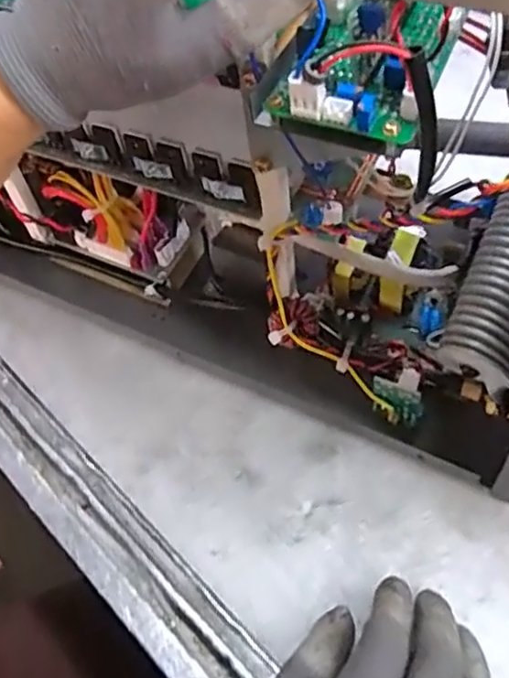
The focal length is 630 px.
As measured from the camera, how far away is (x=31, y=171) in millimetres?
473

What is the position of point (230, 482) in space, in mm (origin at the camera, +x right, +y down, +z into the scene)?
(-14, 77, 419)

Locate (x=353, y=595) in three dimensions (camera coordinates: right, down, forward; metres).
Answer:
(0.053, 0.125, 0.385)

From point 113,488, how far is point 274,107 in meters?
0.279

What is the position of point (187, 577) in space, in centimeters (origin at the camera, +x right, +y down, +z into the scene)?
(-3.7, 12.2, 40.3)

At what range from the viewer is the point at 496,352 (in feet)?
1.053

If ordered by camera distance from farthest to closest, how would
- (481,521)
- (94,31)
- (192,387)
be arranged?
(192,387) → (481,521) → (94,31)

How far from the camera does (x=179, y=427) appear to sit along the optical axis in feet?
1.433

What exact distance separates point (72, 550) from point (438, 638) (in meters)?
0.203

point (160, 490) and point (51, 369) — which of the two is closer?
point (160, 490)

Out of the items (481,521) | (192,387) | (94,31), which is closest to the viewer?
(94,31)

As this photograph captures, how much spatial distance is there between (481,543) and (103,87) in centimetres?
31.2

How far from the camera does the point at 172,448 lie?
1.416 ft

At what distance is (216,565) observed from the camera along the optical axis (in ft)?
1.314

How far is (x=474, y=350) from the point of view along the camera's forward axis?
1.052 feet

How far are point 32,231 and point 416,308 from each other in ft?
0.971

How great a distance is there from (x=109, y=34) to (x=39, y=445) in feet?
1.027

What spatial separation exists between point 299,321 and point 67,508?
0.595ft

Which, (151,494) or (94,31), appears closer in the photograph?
(94,31)

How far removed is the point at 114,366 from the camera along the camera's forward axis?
1.522 feet

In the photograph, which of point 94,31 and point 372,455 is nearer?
point 94,31

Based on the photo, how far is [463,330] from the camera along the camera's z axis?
0.324m

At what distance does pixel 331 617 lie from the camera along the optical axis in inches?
14.11
